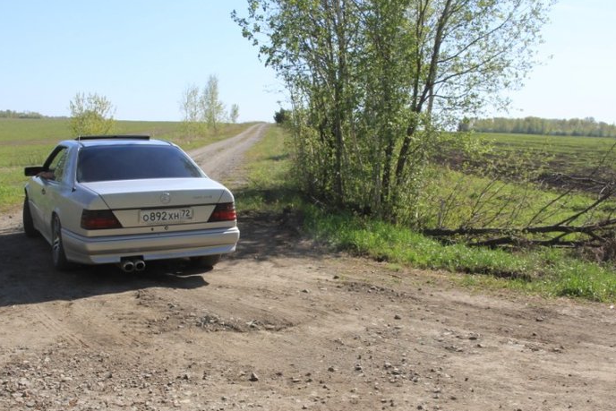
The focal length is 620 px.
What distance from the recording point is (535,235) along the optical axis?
1141cm

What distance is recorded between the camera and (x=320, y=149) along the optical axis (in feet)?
48.0

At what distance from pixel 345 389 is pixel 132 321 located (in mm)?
2367

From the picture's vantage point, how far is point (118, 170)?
25.1 ft

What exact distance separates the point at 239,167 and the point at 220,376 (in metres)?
23.8

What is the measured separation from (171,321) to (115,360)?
3.19ft

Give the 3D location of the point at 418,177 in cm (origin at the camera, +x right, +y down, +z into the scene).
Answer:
(226, -56, 1255)

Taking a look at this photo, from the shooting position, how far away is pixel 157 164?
7.93m

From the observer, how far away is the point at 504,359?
520 centimetres

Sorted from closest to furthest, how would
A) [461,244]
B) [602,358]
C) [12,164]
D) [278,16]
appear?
[602,358] < [461,244] < [278,16] < [12,164]

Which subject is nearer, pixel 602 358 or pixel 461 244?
pixel 602 358

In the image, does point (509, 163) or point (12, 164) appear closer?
point (509, 163)

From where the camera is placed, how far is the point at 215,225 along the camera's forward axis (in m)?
7.37

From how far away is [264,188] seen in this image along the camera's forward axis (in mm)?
17738

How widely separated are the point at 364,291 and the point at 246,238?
12.3 ft

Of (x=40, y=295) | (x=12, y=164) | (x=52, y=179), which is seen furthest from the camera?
(x=12, y=164)

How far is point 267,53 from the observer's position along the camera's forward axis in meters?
12.7

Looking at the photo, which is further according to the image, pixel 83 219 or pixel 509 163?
pixel 509 163

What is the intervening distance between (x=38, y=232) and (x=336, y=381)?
7113mm

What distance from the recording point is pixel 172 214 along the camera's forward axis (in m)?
7.10

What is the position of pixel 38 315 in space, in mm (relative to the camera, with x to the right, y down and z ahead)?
(-2607, 1065, 5961)

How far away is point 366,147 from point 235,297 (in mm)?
6589

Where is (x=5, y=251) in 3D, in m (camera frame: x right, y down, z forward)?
(-4.38, 0.66, 8.97)
